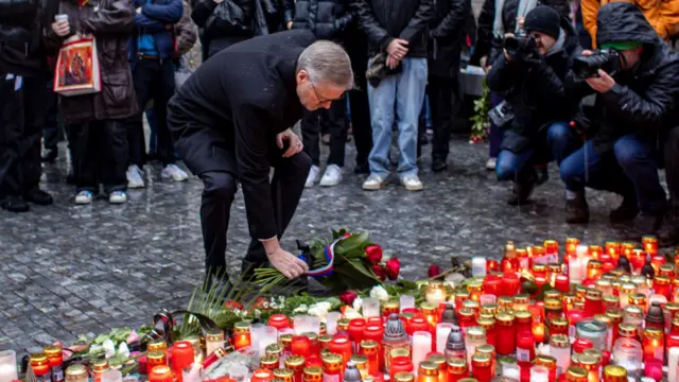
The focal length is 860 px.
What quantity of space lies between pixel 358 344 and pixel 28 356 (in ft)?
4.35

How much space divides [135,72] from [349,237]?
3949mm

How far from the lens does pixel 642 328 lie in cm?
367

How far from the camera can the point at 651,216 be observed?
6.11 m

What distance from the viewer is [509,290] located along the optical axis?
13.9ft

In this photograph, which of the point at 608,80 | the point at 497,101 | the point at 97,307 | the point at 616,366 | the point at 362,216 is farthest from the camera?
the point at 497,101

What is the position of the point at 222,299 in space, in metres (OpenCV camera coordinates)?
(-0.63, 0.59, 4.66)

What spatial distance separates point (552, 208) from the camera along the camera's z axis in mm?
6984

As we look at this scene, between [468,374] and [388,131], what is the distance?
15.4 feet

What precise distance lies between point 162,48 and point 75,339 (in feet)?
14.6

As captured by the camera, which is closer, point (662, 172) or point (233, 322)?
point (233, 322)

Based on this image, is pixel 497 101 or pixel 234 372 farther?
pixel 497 101

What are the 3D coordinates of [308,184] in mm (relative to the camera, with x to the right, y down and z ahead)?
(-288, -63, 7953)

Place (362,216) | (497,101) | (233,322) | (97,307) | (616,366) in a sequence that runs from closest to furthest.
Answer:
1. (616,366)
2. (233,322)
3. (97,307)
4. (362,216)
5. (497,101)

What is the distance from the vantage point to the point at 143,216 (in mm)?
6914

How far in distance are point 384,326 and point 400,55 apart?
13.9 ft

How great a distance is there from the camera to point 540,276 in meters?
4.45

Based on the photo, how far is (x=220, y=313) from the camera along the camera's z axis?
3.95 meters

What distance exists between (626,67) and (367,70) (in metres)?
2.48

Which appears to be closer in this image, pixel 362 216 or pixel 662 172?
pixel 362 216

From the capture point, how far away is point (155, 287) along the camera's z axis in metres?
5.01

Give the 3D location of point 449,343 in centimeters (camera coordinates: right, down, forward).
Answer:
(42, 58, 330)

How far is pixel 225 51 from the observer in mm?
4680
